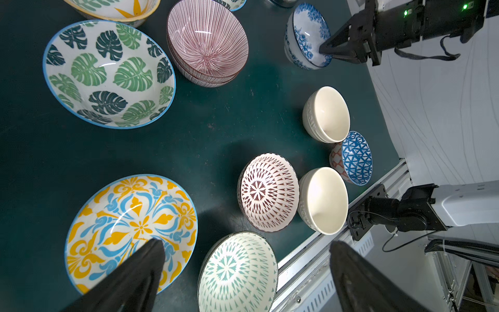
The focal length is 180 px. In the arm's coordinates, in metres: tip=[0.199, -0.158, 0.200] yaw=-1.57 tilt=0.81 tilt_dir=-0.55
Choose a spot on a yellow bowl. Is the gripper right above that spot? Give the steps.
Yellow bowl: at (129, 12)
Where the gripper would land: (192, 216)
Offset right in the picture ~ -0.097 m
Offset up in the picture ~ 0.265 m
Picture right, in the arm's axes = (cos(yaw), sin(yaw)) = (cos(-1.57), sin(-1.57)) = (0.001, -1.000)
Picture up, in the arm's axes = (-sin(yaw), cos(yaw)) = (1.000, 0.001)
Move = offset right * picture right + offset up * picture up = -0.097 * (0.001, -1.000) + 0.265 * (1.000, 0.001) = (0.265, 0.097) m
Goal = tip + move = (0.199, -0.158) + (0.265, 0.097) = (0.464, -0.061) m
Distance to move = sqrt(0.265**2 + 0.097**2) = 0.282 m
Lined up (within 0.02 m)? 0.282 >= 0.02, so no
